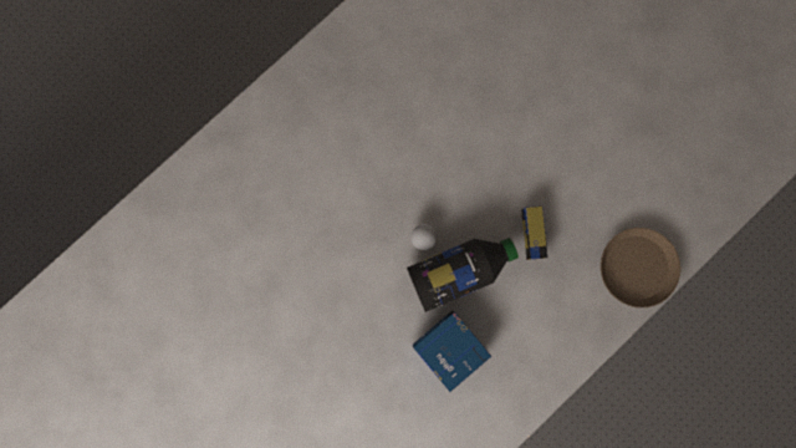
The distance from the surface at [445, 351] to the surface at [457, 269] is 108 mm.
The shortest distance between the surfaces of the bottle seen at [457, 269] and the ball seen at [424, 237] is 12 mm.
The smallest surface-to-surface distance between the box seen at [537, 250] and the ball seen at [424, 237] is 121 mm.
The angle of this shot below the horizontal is 85 degrees.
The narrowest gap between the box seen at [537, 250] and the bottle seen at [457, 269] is 17 mm.
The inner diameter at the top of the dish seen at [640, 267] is 105 mm.
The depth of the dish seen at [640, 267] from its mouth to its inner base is 13 mm.
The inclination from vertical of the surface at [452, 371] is 90 degrees.
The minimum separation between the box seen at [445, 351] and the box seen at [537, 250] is 123 mm.
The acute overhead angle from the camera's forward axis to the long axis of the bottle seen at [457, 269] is 65 degrees.
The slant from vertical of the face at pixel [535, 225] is 90 degrees.
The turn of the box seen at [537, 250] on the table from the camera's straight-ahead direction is 7 degrees.
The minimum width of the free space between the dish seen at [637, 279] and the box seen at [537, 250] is 74 mm.
